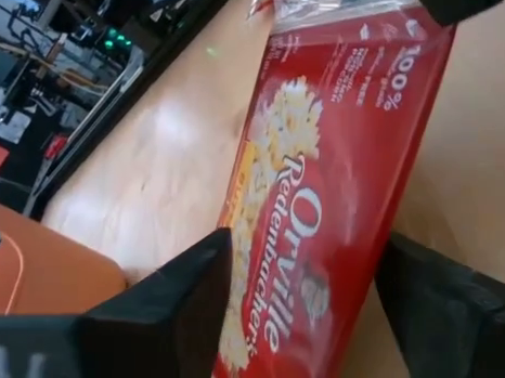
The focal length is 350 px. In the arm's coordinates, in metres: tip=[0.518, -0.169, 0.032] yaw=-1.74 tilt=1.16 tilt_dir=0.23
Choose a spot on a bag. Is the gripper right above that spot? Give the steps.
Bag: pixel (335, 183)
Going straight down, the gripper lands at: (304, 247)
Offset right in the image ≈ 0.020 m
Offset up in the image ≈ 0.008 m
Image right, in the arm's axes = (cos(yaw), sin(yaw)) = (cos(-1.74), sin(-1.74)) = (-0.168, -0.986)
Image up, in the arm's axes = (-sin(yaw), cos(yaw)) = (0.986, -0.168)
Move = offset right × image right + offset up × image up = 0.020 × (-0.168, -0.986) + 0.008 × (0.986, -0.168) = (0.005, -0.021) m
Goal = tip + move = (0.518, -0.169) + (0.005, -0.021) = (0.523, -0.190) m
Length of the move = √(0.005² + (-0.021)²) = 0.022 m
Lined up (within 0.02 m)? 0.022 ≥ 0.02, so no
